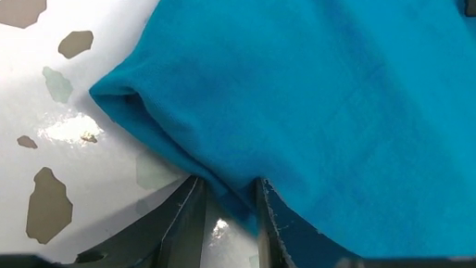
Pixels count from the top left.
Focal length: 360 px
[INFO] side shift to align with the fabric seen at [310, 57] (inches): right: 1.4
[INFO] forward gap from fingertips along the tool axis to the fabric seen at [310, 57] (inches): 2.1
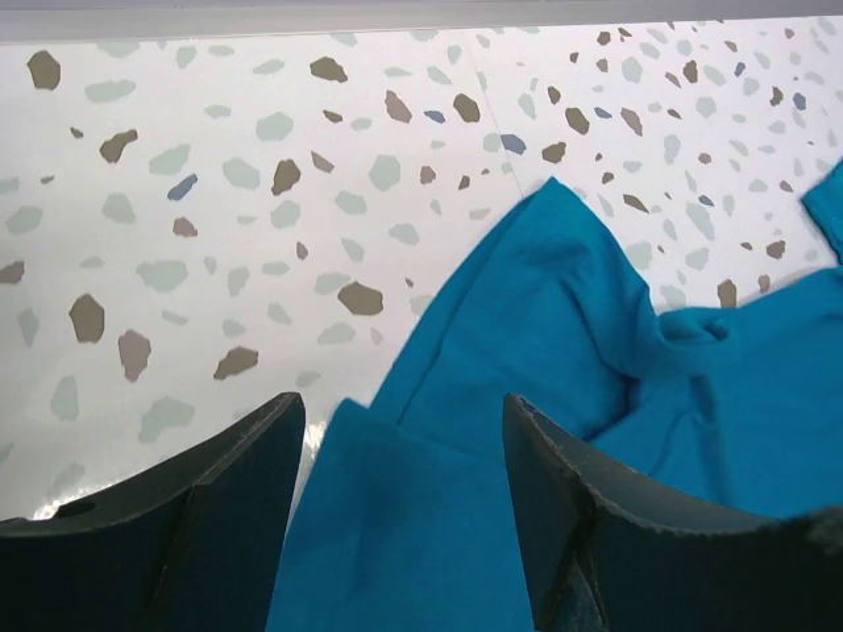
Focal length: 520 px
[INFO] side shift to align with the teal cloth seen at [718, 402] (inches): right: 6.5
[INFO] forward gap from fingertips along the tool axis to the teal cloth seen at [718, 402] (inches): 2.7
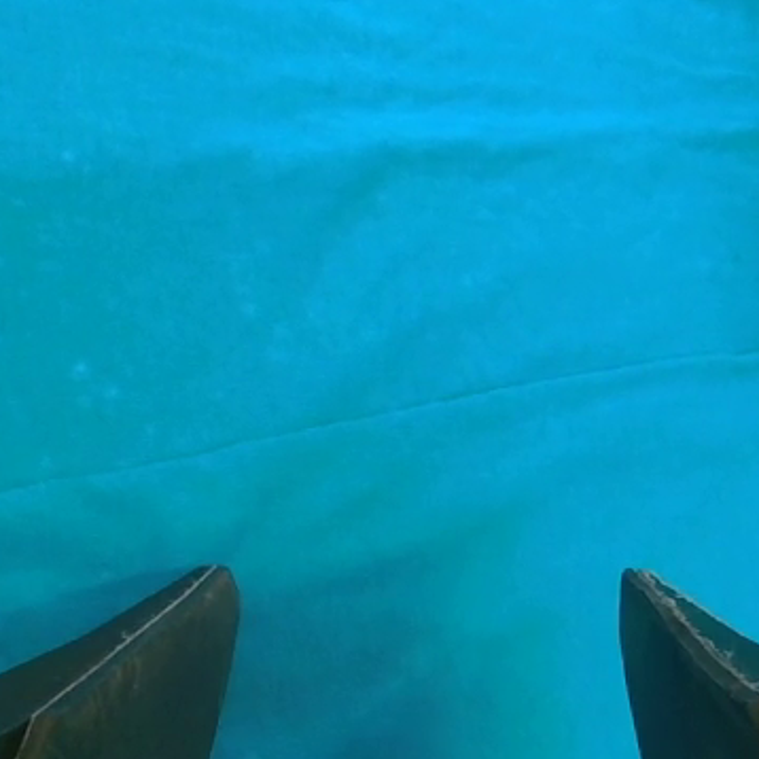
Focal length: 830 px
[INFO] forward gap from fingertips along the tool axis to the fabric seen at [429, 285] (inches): 3.2
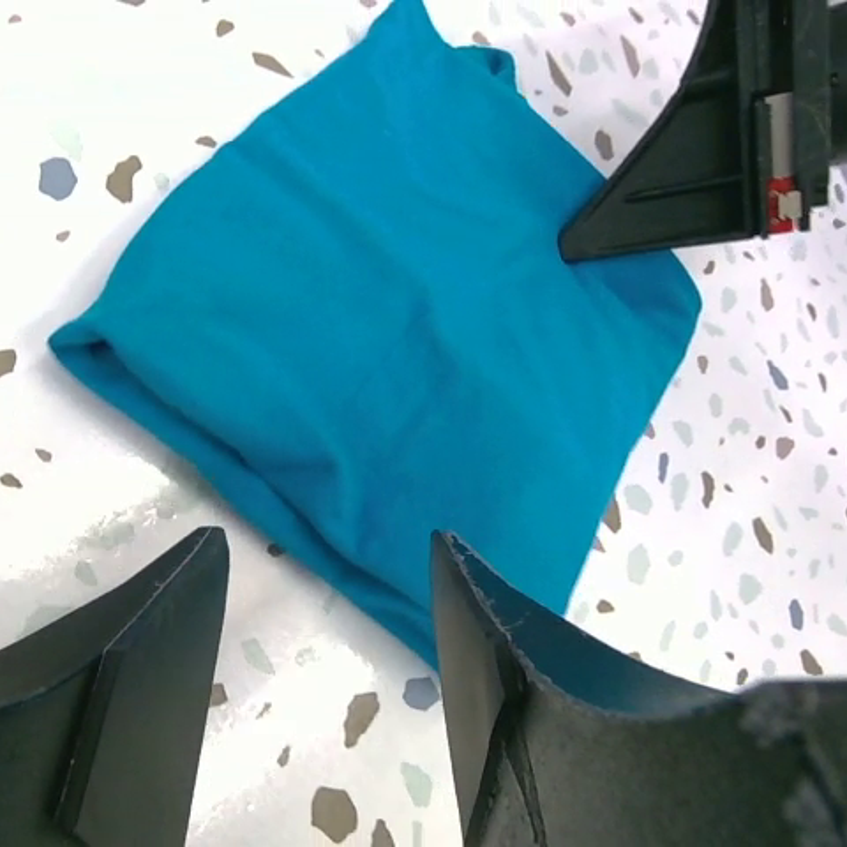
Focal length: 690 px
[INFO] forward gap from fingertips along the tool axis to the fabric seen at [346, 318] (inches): 4.4
